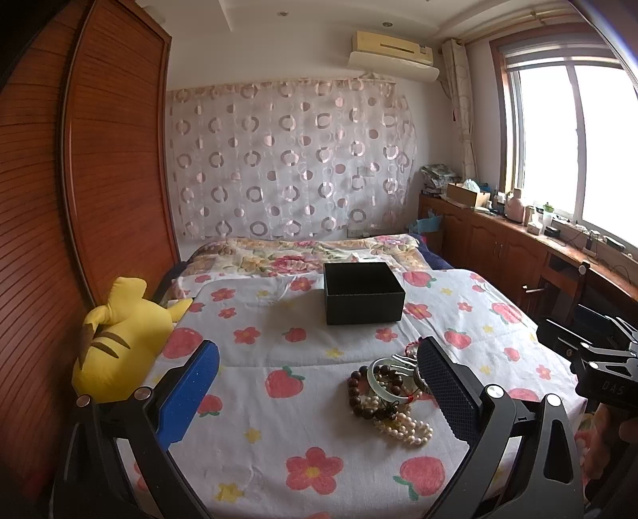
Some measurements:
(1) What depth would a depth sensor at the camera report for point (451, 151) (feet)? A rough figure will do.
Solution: about 7ft
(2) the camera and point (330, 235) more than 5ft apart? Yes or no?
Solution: yes
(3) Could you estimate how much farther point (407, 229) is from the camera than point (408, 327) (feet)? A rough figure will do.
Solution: about 6ft
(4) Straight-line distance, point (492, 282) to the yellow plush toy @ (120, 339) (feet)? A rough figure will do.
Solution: about 6ft
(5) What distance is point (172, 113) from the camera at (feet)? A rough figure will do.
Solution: about 5ft
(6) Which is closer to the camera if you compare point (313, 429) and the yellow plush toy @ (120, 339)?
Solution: point (313, 429)
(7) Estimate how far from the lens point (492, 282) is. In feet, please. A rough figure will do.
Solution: about 5ft
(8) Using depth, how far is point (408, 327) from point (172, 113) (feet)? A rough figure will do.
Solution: about 8ft
